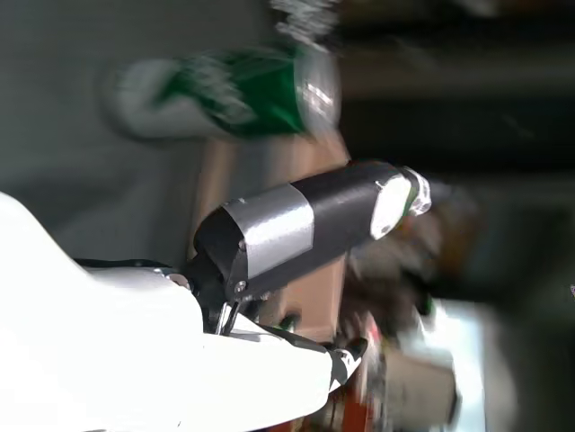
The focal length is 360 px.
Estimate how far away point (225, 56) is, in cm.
20.1
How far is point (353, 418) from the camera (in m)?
1.370
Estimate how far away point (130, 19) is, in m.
0.235
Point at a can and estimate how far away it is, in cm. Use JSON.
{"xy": [280, 89], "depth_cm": 18.0}
